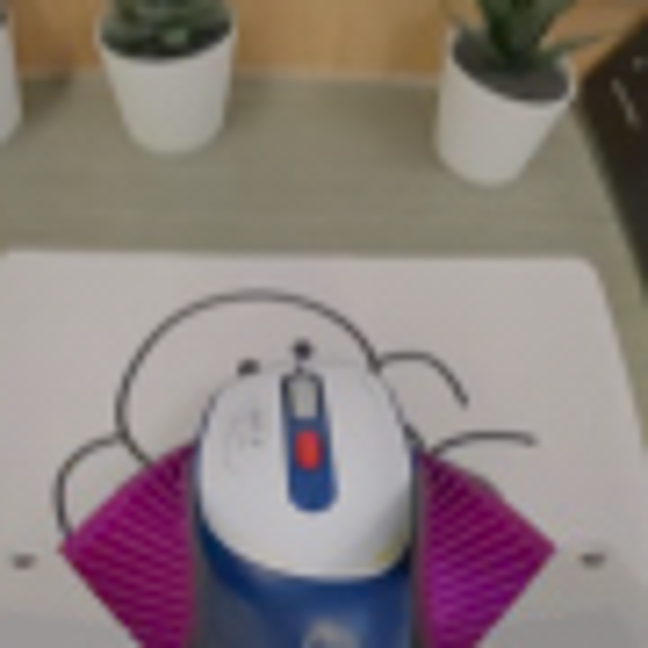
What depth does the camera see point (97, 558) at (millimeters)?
106
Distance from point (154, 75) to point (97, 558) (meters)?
0.187
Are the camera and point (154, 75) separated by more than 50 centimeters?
No.
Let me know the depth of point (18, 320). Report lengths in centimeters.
22.5
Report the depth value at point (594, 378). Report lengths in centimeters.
23.6
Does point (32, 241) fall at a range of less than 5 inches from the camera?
No.
